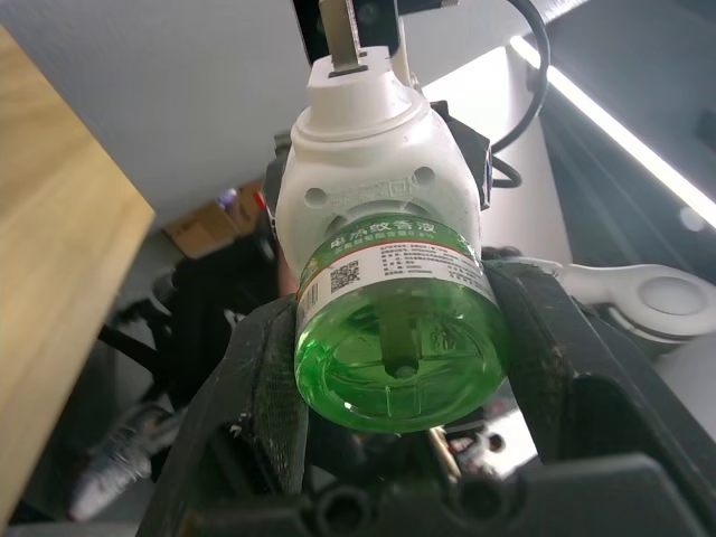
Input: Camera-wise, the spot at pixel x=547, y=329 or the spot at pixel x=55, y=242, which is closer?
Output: The spot at pixel x=547, y=329.
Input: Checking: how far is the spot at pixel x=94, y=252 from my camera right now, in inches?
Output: 16.4 inches.
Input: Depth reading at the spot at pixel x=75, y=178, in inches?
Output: 17.6 inches.
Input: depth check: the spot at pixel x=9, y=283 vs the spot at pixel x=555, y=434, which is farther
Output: The spot at pixel x=9, y=283.
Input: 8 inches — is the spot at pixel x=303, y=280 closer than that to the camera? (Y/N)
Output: Y.
